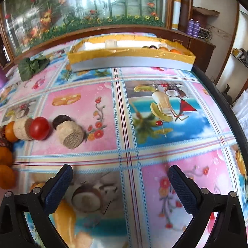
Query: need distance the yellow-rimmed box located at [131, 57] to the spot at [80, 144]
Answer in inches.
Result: 7.5 inches
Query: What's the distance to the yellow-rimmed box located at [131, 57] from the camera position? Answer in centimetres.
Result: 21.1 centimetres
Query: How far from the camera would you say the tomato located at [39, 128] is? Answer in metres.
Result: 0.120 metres
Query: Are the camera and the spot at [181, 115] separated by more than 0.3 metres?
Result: no
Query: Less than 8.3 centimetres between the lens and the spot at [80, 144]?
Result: no
